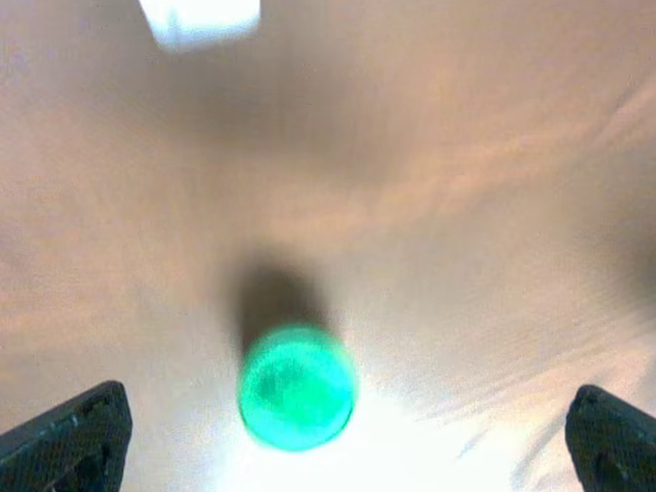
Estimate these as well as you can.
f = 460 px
Taking 54 cm as the threshold, is the point at [201, 160] beyond it from the camera?
Answer: nope
Give me the direct distance from the point at [501, 143] to the point at [624, 461]. I need it in cm. Reply in plain English.
Answer: The distance separating the point at [501, 143] and the point at [624, 461] is roughly 36.7 cm.
Roughly how far is the point at [201, 160] from the point at [425, 278] in the actual scene? I need it in cm. Reply in plain English.
Answer: A string stretched from the point at [201, 160] to the point at [425, 278] would measure 20.5 cm.
The point at [624, 461] or the point at [53, 296]: which one is farther away from the camera? Reply in plain English.
Answer: Between the point at [624, 461] and the point at [53, 296], the object deeper in the scene is the point at [53, 296].
So how far is the point at [464, 313] from the point at [53, 296]? I need it in cm. Reply in plain English.
Answer: As the crow flies, the point at [464, 313] to the point at [53, 296] is 31.6 cm.
how far away is the point at [510, 283] from the camera in this shot
I need it in cm. Reply in plain English.
Answer: From the lens, the point at [510, 283] is about 38.0 cm away.
From this vantage point, how far off is the point at [501, 143]? I need it in cm. Reply in plain English.
Answer: The camera is separated from the point at [501, 143] by 40.1 cm.
